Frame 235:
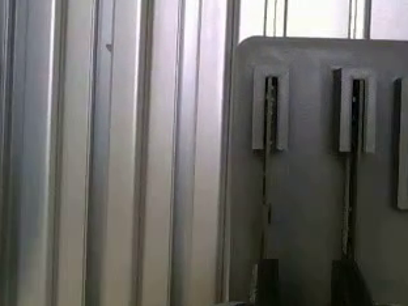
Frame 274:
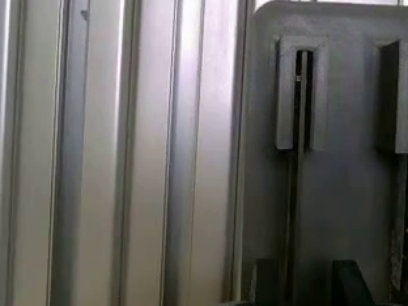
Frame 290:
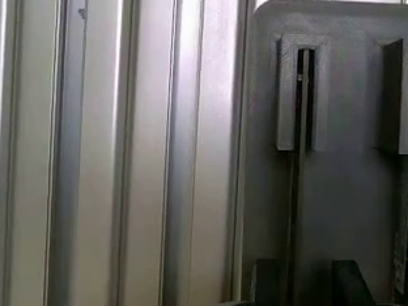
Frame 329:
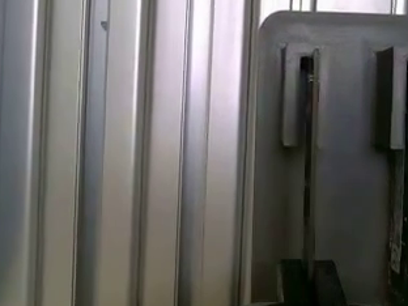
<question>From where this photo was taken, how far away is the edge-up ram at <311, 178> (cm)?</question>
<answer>around 18.7 centimetres</answer>
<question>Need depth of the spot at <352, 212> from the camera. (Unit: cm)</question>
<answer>around 19.1 centimetres</answer>
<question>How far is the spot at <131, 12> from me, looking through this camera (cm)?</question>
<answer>around 20.2 centimetres</answer>
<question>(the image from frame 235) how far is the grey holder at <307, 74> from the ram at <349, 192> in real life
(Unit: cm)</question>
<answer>around 5.7 centimetres</answer>
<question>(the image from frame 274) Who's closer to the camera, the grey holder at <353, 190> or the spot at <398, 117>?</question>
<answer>the spot at <398, 117></answer>
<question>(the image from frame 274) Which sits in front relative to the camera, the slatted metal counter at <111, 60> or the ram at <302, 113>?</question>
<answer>the ram</answer>
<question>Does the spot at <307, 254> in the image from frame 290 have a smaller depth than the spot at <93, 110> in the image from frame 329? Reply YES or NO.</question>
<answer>YES</answer>
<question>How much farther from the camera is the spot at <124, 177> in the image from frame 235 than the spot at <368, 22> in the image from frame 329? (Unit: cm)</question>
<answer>6.3 centimetres</answer>
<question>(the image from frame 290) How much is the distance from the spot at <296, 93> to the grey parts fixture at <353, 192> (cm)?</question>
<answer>around 4.4 centimetres</answer>
